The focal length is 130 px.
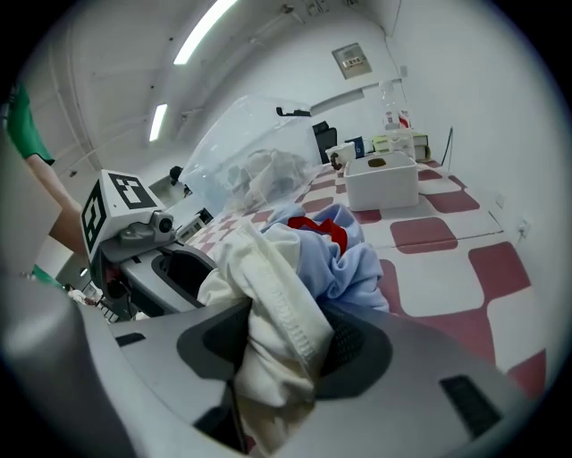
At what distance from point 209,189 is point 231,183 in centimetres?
16.0

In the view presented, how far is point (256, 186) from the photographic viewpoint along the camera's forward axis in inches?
16.27

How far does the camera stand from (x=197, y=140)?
3.330 meters

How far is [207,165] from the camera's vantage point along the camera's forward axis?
16.31 inches

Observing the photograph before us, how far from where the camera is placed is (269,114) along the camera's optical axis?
0.284 meters

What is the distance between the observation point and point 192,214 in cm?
153.2

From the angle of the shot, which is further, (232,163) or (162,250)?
(232,163)

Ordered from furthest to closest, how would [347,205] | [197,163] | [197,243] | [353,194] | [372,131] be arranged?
[372,131]
[197,243]
[197,163]
[347,205]
[353,194]

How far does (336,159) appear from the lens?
1.252 feet

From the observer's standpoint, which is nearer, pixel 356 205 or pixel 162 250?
pixel 162 250

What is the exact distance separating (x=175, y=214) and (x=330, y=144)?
91.44 inches

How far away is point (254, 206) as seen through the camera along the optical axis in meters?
0.496

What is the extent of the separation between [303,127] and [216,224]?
0.543 m

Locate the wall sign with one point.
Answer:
(349,60)

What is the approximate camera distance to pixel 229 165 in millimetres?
381

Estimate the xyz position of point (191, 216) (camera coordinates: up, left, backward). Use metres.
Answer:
(0.198, 1.188, -1.520)

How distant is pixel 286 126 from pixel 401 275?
17.57 inches

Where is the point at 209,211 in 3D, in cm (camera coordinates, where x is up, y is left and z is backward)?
(11.6, 41.7, -68.8)
